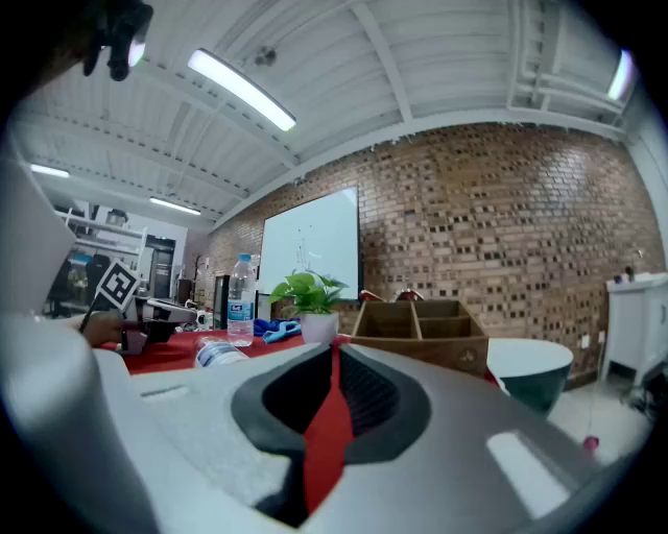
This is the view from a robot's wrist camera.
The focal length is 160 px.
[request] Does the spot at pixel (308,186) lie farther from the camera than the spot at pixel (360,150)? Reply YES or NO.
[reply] YES
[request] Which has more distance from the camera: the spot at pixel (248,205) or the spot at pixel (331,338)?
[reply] the spot at pixel (248,205)
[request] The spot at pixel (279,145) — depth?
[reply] 191 centimeters
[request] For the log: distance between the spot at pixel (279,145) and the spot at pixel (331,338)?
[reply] 261 centimeters
